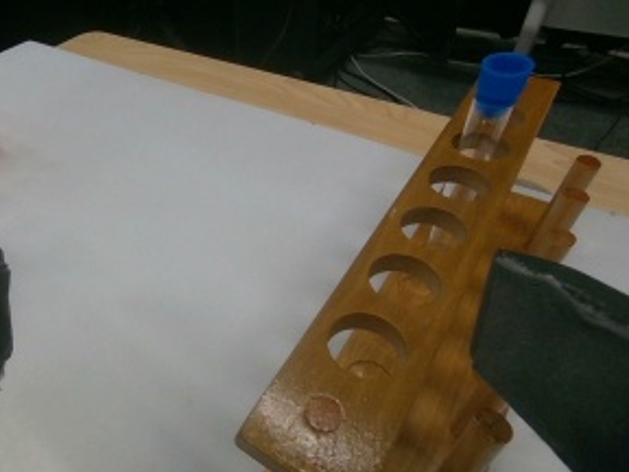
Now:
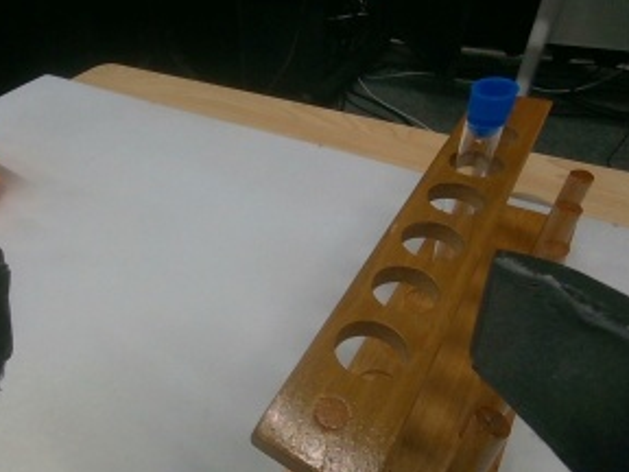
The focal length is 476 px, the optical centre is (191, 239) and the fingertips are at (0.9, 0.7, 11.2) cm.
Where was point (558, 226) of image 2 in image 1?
[562, 214]
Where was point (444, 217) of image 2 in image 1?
[445, 202]
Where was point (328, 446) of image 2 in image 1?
[319, 451]
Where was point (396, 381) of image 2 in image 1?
[393, 379]
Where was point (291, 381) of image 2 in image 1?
[280, 378]
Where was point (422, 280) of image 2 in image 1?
[422, 270]
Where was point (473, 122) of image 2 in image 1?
[481, 101]
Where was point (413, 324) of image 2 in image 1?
[413, 318]
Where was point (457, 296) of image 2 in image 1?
[459, 288]
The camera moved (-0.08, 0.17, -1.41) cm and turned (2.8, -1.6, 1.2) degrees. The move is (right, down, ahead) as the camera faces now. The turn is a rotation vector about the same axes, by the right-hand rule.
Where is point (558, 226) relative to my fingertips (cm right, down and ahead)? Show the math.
Match in image 1: (562, 214)
Lens distortion: small
Corrected for the turn = (562, 214) rotated by (-2.8, 1.6, -1.2) degrees = (583, 229)
Disparity in x = 583 − 558 = 25 px
Pixels from centre = 583 − 191 = 392 px
Depth = (focal length × move right − pixels from centre × move ahead) ÷ disparity = (476 × (-0.08) − 392 × (-1.41)) ÷ 25 = (-38.08 − (-552.72)) ÷ 25 = 514.64 ÷ 25 = 20.6 cm
Right of the camera = (x − centre x) × depth ÷ focal length = (558 − 191) × 20.6 ÷ 476 = 15.9 cm
Down from the camera = (y − centre y) × depth ÷ focal length = (226 − 239) × 20.6 ÷ 476 = -0.6 cm
From the fingertips = (right, down, depth) − fingertips = (15.9, -0.6, 20.6) − (0.9, 0.7, 11.2) = (15.0, -1.3, 9.4) cm
Would closing now pinch that exact spot? no
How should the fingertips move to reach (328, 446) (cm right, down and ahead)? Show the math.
Match in image 1: (319, 451)
Lens distortion: small
Corrected for the turn = (319, 451) rotated by (-2.8, 1.6, -1.2) degrees = (341, 478)
Disparity in y = 478 − 446 = 32 px
Pixels from centre = 478 − 239 = 239 px
Depth = (focal length × move down − pixels from centre × move ahead) ÷ disparity = (476 × 0.17 − 239 × (-1.41)) ÷ 32 = (80.92 − (-336.99)) ÷ 32 = 417.91 ÷ 32 = 13.1 cm
Right of the camera = (x − centre x) × depth ÷ focal length = (328 − 191) × 13.1 ÷ 476 = 3.8 cm
Down from the camera = (y − centre y) × depth ÷ focal length = (446 − 239) × 13.1 ÷ 476 = 5.7 cm
From the fingertips = (right, down, depth) − fingertips = (3.8, 5.7, 13.1) − (0.9, 0.7, 11.2) = (2.9, 5.0, 1.9) cm
Would closing now pinch that exact spot? no
